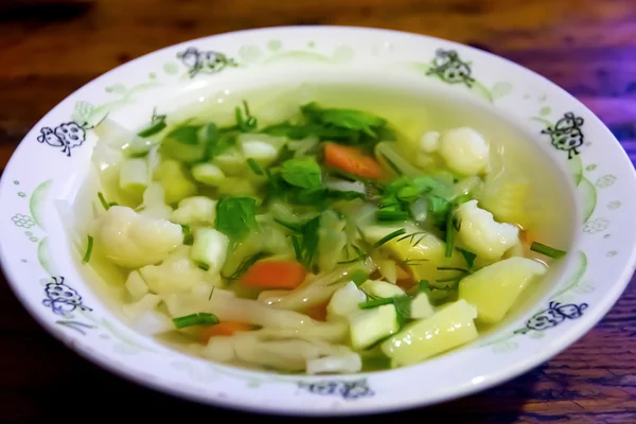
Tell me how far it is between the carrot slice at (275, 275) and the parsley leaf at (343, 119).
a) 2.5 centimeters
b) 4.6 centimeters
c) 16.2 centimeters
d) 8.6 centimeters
d)

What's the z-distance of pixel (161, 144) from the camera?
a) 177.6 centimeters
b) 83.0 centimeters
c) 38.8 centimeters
c)

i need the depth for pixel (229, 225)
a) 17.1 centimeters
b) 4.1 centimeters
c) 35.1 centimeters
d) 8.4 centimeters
c)

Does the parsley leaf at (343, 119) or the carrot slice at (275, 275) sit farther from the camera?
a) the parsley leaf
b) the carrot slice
a)

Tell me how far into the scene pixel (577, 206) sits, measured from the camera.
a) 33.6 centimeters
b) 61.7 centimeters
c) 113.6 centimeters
a)

